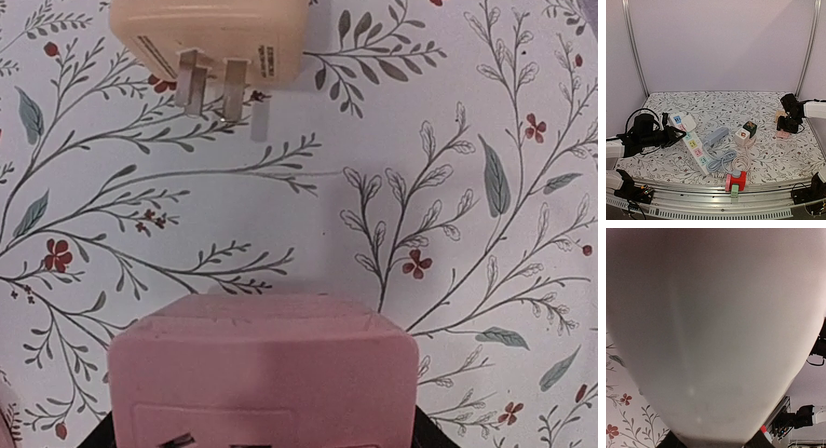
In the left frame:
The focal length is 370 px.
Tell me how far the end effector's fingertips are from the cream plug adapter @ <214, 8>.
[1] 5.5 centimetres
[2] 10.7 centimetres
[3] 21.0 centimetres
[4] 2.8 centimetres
2
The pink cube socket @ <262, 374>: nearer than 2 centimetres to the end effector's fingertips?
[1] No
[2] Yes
1
